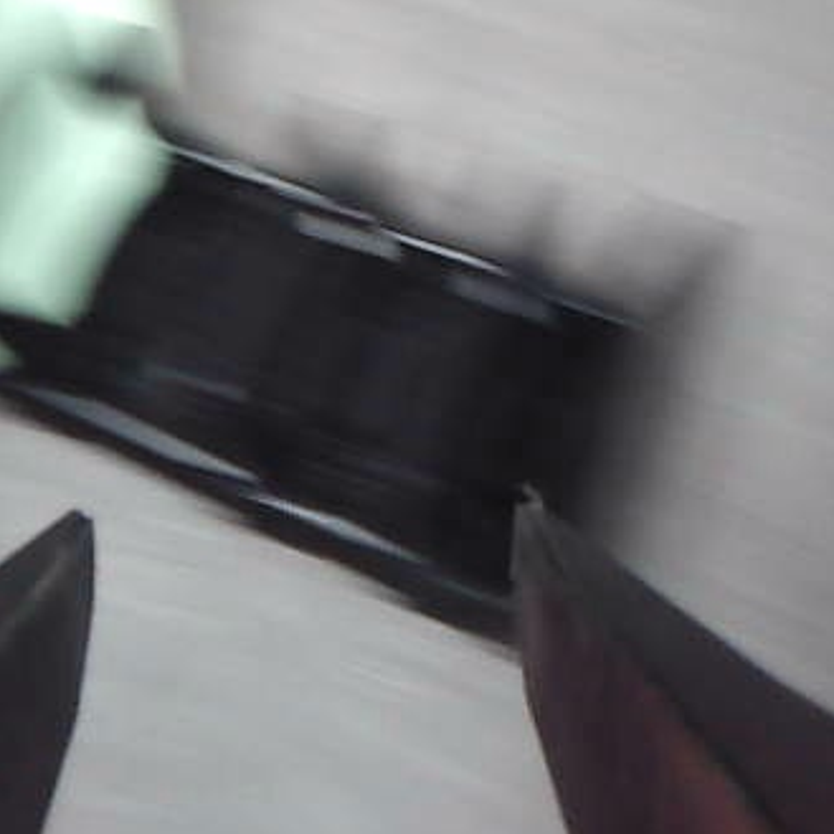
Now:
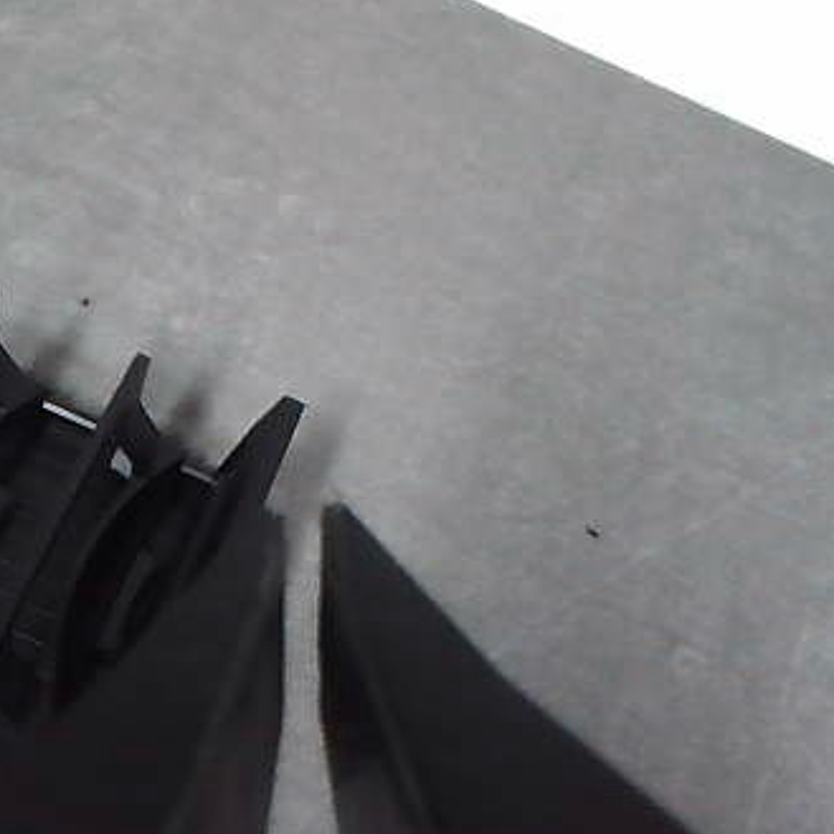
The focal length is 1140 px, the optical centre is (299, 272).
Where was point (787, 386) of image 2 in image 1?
out of view
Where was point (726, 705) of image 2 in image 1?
out of view
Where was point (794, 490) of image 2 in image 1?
out of view
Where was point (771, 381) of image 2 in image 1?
out of view
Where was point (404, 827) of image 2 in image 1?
on the gripper
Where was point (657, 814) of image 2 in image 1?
on the gripper
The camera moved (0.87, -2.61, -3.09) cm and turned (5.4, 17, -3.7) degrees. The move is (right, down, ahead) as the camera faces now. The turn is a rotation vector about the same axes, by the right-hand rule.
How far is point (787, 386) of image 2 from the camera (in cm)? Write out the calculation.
In image 1: out of view, so can't triangulate
Estimated depth ≈ 53.3 cm
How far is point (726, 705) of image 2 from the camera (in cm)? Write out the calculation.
In image 1: out of view, so can't triangulate
Estimated depth ≈ 43.1 cm
